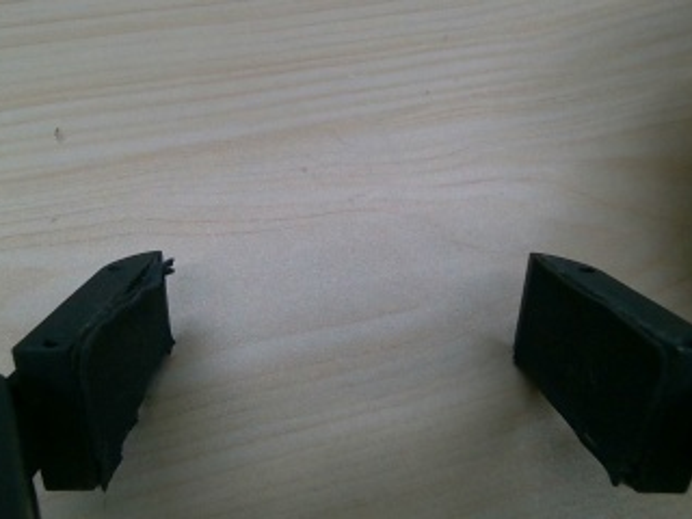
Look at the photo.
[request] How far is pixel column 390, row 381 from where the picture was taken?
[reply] roughly 4.0 inches
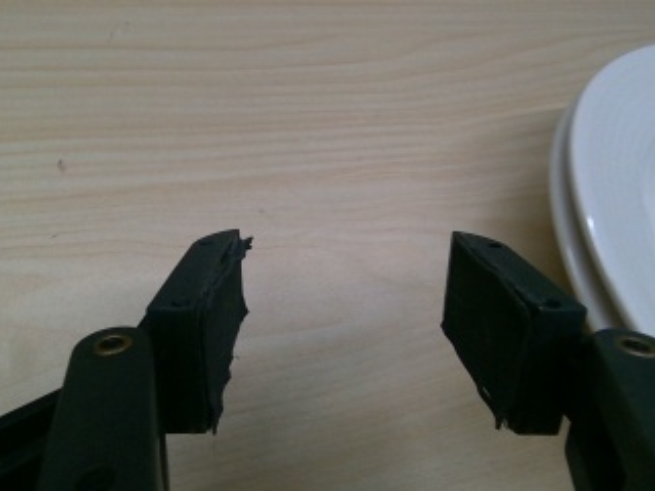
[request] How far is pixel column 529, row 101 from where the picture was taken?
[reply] roughly 8.5 inches
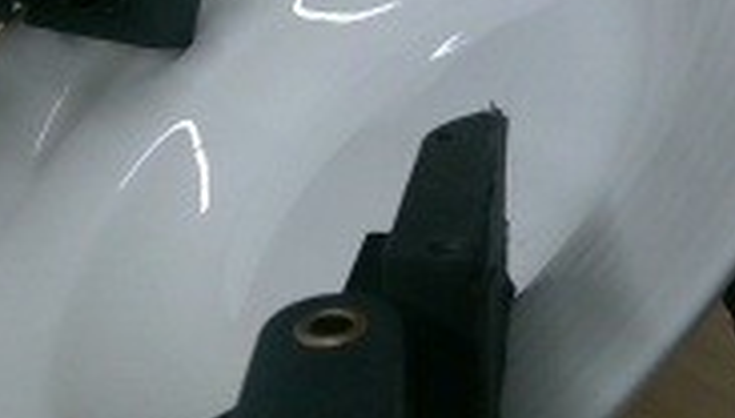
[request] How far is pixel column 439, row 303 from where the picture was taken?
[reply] roughly 3.0 inches
